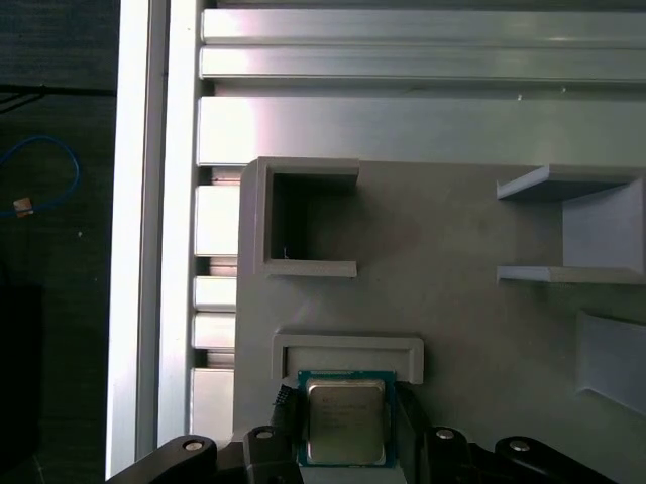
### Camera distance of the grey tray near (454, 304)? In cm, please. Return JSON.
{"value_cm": 16.4}

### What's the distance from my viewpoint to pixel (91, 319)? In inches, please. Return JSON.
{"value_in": 40.3}

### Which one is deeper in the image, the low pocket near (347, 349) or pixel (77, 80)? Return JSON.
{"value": "pixel (77, 80)"}

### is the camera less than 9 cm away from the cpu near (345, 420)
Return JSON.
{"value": false}

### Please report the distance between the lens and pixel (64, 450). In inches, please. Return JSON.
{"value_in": 40.0}

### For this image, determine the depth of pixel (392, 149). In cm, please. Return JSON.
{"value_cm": 17.3}

